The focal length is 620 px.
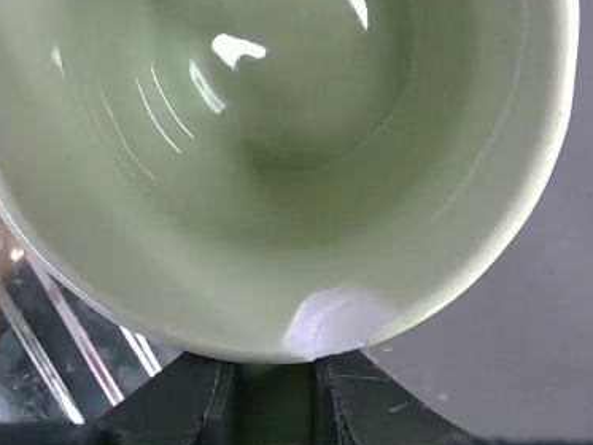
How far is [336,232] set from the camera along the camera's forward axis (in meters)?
0.122

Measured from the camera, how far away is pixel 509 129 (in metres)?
0.098

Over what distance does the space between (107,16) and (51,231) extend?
0.161ft

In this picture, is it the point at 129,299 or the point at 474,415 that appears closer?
the point at 129,299

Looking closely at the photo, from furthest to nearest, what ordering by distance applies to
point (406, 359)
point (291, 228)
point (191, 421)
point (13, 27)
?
1. point (406, 359)
2. point (291, 228)
3. point (13, 27)
4. point (191, 421)

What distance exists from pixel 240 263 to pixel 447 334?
239 millimetres

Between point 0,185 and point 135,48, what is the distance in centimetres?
5.1

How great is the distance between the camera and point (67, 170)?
10.4 centimetres

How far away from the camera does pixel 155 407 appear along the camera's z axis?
0.273 ft

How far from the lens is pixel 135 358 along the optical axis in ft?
0.980

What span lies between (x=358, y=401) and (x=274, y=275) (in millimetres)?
32

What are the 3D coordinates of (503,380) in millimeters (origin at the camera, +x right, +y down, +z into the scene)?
(111, 85, 334)

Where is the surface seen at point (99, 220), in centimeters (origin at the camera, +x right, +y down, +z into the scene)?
(-3.3, 0.0, 10.3)

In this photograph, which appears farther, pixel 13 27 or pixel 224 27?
pixel 224 27

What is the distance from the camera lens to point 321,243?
119mm

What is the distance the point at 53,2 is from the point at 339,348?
7.7 cm

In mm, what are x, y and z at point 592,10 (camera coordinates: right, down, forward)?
(159, -114, 341)

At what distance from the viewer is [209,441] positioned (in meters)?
0.070

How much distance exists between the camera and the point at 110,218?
105mm

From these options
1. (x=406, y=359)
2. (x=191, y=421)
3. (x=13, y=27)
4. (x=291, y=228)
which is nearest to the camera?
(x=191, y=421)

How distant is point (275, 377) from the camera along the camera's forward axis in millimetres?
110

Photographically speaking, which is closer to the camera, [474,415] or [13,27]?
[13,27]
